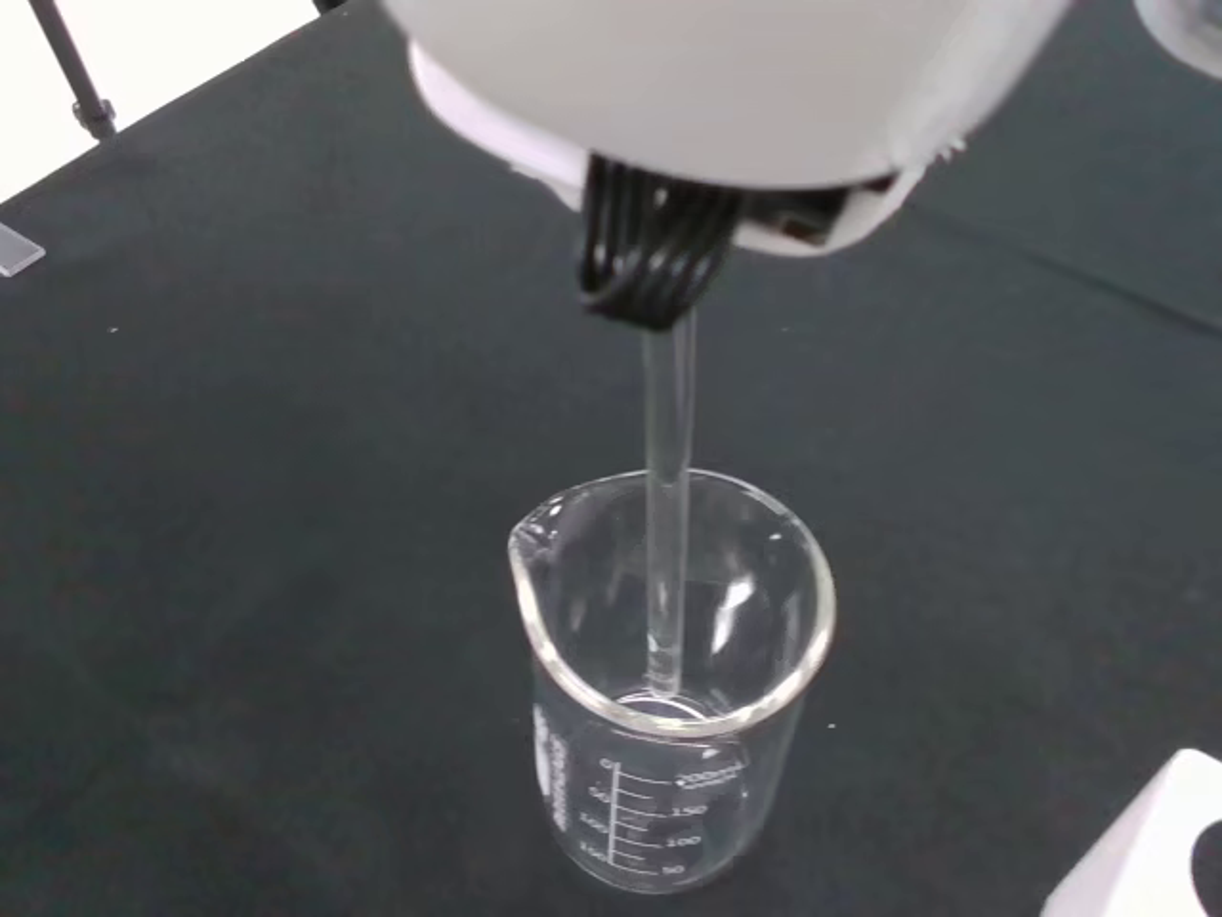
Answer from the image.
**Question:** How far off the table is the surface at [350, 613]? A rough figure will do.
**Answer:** About 0.00 m

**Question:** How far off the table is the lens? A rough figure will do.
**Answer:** About 0.31 m

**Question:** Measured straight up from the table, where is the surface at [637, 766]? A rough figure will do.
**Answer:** About 0.08 m

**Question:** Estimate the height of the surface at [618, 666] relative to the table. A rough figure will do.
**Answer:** About 0.04 m

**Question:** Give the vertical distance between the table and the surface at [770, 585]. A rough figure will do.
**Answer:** About 0.08 m

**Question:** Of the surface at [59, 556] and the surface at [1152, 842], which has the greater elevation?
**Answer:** The surface at [1152, 842]

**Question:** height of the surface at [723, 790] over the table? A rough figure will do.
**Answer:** About 0.06 m

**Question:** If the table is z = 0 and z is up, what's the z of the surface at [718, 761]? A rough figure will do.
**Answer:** About 0.08 m

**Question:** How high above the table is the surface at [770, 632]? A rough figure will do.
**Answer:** About 0.07 m

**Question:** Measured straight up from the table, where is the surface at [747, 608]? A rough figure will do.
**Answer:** About 0.07 m

